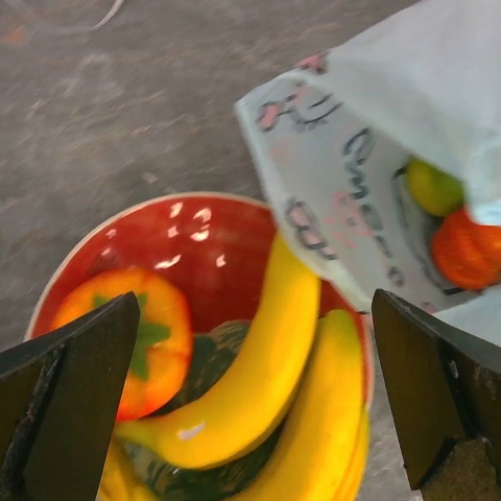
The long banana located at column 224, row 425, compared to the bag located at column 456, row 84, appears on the left side in the image.
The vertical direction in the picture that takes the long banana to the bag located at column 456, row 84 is up.
